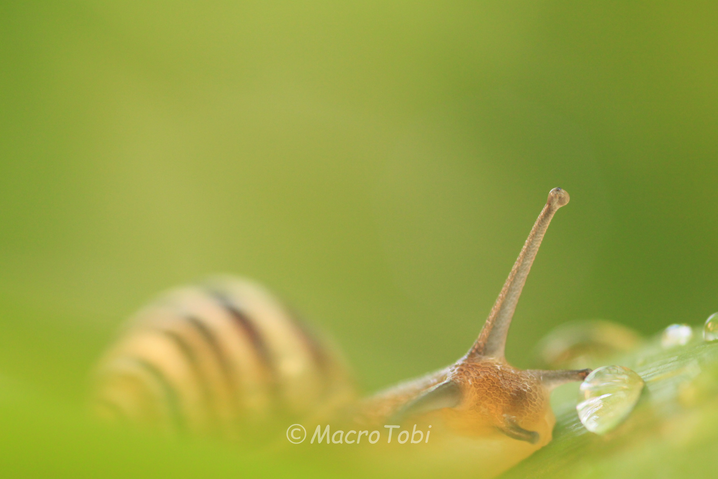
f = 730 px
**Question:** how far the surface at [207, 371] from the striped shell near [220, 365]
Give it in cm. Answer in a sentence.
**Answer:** I get 0.1cm.

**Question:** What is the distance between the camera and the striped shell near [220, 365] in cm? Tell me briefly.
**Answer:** Close to 5.2cm.

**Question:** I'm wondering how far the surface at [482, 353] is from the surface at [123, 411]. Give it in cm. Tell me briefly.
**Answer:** Close to 2.9cm.

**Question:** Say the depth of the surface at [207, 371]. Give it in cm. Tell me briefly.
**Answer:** 5.2cm from the camera.

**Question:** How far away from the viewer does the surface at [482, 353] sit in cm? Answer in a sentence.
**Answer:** That's 3.9cm.

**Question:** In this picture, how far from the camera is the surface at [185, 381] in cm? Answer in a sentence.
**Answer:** The camera is 5.2cm from the surface at [185, 381].

